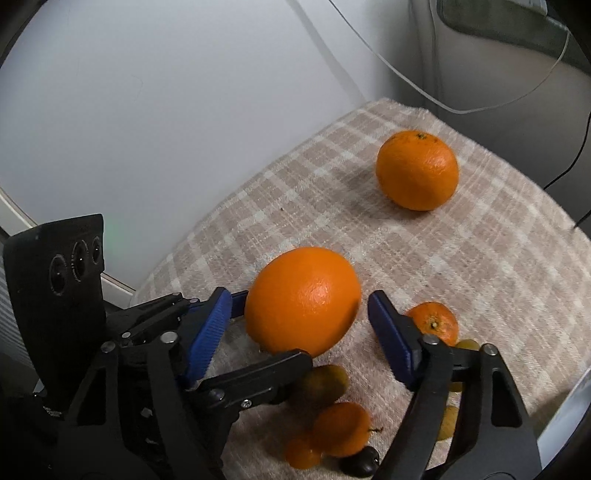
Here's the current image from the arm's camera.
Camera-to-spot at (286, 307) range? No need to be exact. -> 108 millimetres
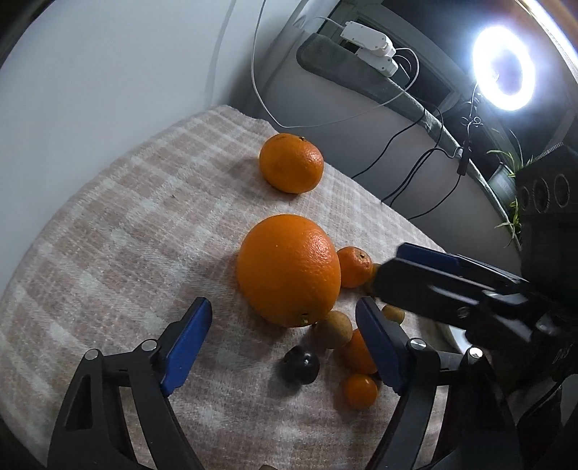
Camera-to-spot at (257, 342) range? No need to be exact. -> 128 millimetres
